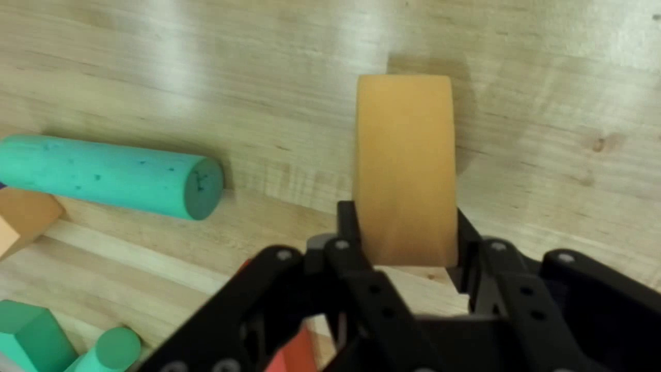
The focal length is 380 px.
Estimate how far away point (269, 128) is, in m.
0.211
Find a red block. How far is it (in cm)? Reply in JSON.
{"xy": [294, 356], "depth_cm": 25.5}
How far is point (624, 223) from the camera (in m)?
0.171
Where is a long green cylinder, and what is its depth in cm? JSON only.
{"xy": [103, 175], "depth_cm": 22.3}
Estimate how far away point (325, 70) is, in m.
0.185
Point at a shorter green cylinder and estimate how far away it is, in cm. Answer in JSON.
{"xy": [117, 349], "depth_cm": 33.4}
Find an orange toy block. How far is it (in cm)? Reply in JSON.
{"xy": [405, 150], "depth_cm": 14.8}
